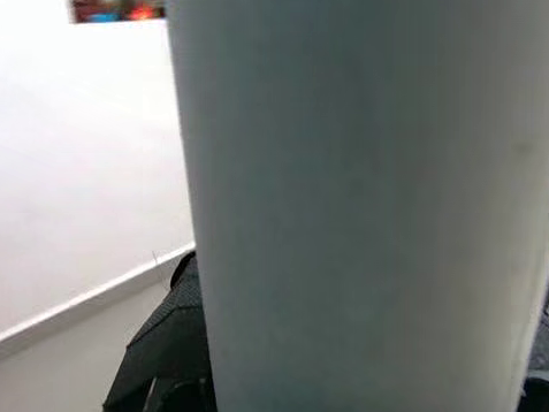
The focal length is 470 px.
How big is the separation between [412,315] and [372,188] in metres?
0.016

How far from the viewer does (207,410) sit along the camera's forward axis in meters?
0.064

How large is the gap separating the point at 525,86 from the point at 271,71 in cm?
2.4

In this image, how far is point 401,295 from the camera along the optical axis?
0.163 ft

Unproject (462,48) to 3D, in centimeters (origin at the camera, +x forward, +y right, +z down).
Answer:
(4.0, 1.7, -1.4)

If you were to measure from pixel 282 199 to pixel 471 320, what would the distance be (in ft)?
0.084

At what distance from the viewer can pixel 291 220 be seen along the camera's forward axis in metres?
0.049

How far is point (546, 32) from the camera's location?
40 millimetres

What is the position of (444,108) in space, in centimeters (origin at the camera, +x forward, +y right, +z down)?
(4.2, 1.6, -0.9)

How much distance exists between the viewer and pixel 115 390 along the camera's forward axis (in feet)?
0.210

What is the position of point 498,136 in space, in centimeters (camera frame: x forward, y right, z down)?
(4.3, 2.1, -0.7)

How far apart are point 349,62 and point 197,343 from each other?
1.80 inches

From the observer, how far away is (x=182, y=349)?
0.220 ft

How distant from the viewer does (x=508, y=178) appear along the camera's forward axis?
4.5 centimetres

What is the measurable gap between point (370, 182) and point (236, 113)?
1.5 centimetres

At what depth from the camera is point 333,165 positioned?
45mm

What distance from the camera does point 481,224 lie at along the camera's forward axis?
1.84 inches
